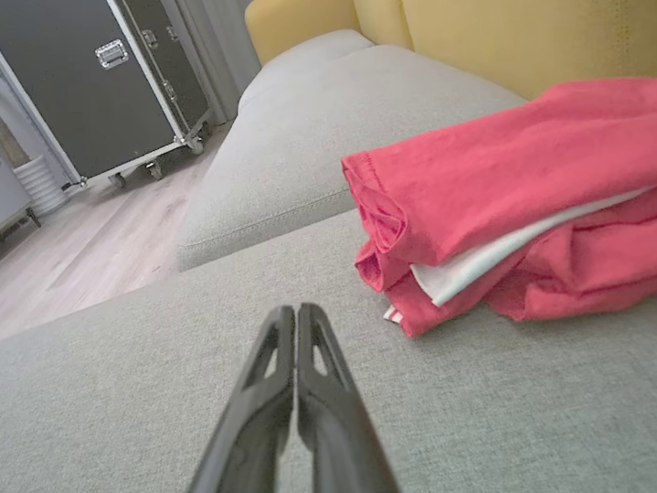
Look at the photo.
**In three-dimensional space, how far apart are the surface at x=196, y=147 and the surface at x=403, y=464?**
281.9 cm

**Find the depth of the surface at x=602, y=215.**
21.9 cm

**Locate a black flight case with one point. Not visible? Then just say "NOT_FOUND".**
x=90, y=63

